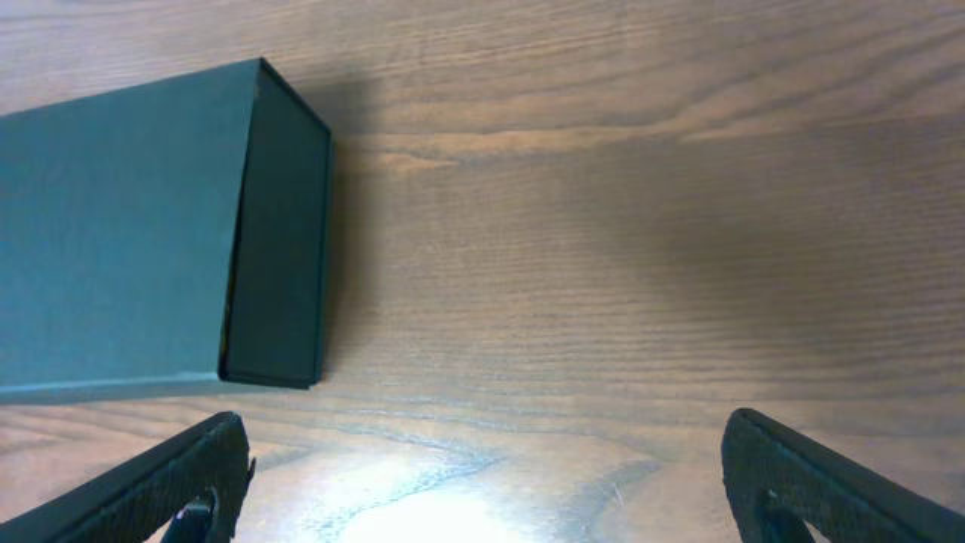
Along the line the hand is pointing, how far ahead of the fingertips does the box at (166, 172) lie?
7.4 inches

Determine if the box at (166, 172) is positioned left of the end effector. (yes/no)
yes

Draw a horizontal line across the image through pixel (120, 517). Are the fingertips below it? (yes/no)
no

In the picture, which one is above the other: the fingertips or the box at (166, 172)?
the box at (166, 172)

